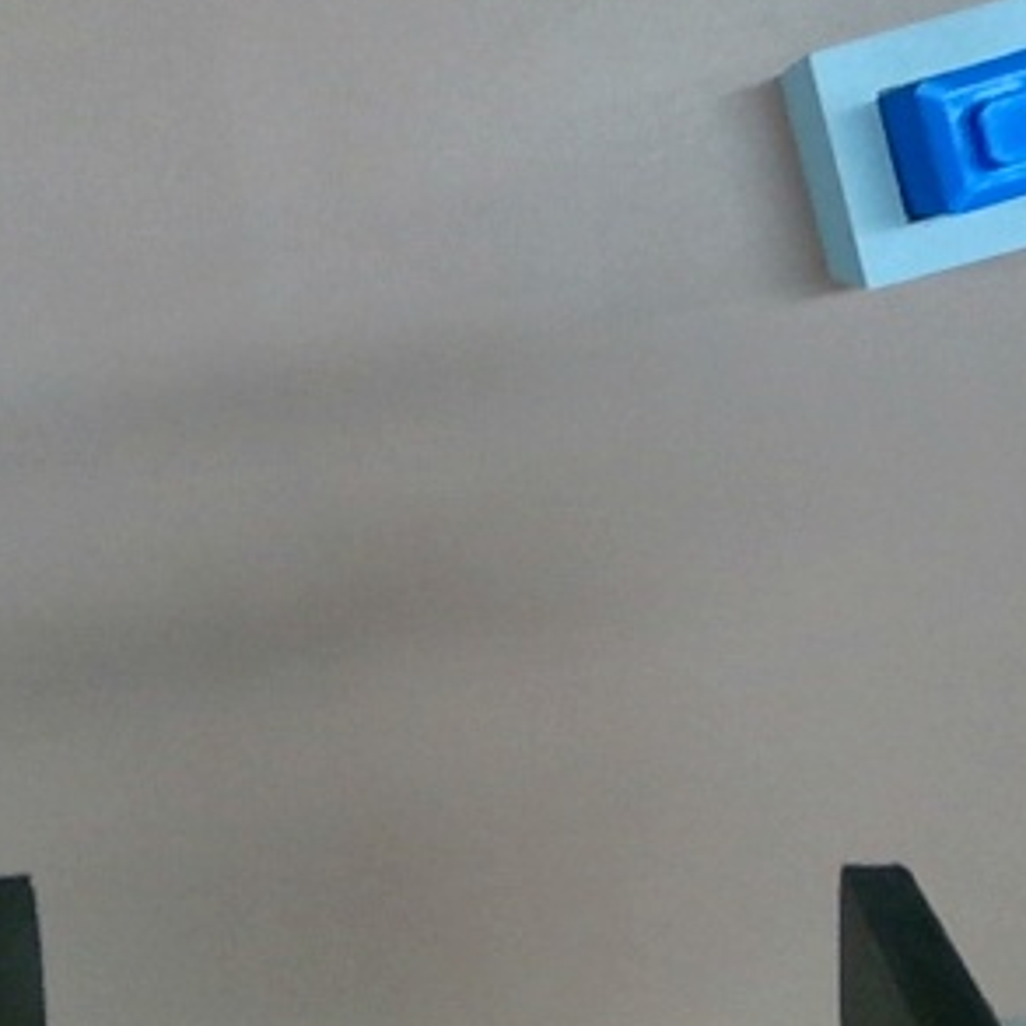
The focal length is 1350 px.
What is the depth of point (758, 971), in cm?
61.4
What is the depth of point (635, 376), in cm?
58.9
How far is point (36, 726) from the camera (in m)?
0.614
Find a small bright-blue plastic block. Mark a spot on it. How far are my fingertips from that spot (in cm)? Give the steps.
Where the fingertips would meet: pixel (452, 861), depth ≈ 15.5 cm
Small bright-blue plastic block: pixel (936, 131), depth ≈ 46.8 cm
Forward = object depth − fingertip depth = 46.8 − 15.5 = 31.3 cm
Right of the fingertips ≈ 14.8 cm
Down from the fingertips ≈ -14.6 cm
Straight-line distance = √(forward² + right² + down²) = √(31.3² + 14.8² + (-14.6)²) = 37.6 cm
